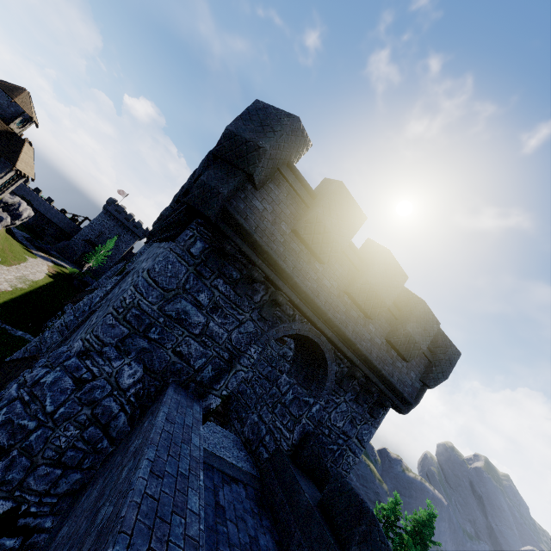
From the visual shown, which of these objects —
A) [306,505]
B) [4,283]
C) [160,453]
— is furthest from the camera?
[4,283]

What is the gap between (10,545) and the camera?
197 inches

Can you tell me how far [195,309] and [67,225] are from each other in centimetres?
7591

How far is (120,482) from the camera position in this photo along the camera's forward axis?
3518 mm

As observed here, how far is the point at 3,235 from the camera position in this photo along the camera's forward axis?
37281 mm

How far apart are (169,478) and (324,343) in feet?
19.4

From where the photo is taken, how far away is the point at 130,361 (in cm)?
616

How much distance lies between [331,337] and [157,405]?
494 centimetres

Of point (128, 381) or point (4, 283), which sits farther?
point (4, 283)

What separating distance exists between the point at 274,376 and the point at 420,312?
7532 mm

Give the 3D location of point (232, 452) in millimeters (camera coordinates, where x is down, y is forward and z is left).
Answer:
(5383, 8383, 1297)

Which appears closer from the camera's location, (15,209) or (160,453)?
(160,453)

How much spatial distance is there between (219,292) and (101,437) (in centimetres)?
397

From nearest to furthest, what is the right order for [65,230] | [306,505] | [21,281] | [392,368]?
[306,505]
[392,368]
[21,281]
[65,230]

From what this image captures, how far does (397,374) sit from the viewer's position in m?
9.73

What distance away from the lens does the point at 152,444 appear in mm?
3848

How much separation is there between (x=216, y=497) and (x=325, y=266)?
6009mm

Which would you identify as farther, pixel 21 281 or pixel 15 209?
pixel 15 209

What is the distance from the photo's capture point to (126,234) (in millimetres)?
67938

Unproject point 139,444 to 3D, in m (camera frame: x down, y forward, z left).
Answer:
(2.66, 4.32, 2.14)

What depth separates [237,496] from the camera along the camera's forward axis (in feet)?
21.4

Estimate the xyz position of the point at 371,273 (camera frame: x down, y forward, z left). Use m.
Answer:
(-0.06, 7.98, -2.78)

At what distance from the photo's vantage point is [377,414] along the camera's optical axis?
9945mm
